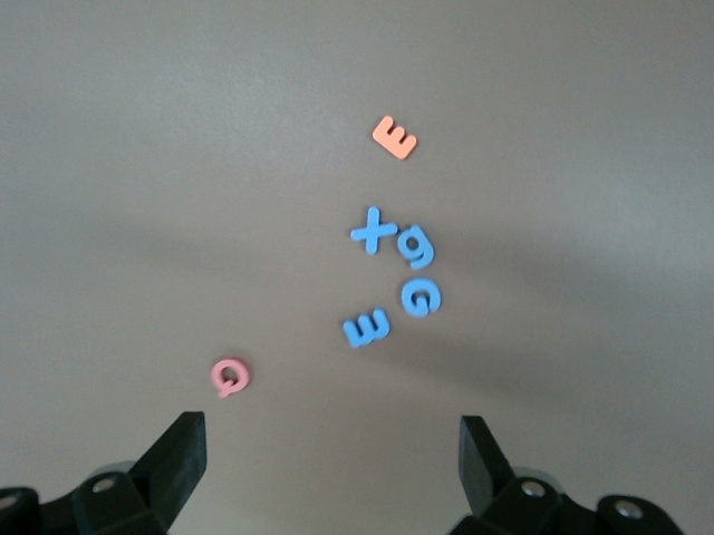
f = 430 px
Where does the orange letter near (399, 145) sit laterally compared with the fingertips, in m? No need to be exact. right: 0.04
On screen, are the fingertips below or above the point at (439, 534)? above
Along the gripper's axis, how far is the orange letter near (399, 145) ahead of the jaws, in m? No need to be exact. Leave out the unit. 0.19
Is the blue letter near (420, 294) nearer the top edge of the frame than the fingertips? yes
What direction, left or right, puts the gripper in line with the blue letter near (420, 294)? right
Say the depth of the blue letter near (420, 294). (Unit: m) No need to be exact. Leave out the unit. 0.37
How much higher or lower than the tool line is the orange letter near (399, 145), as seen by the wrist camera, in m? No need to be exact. up: 0.15
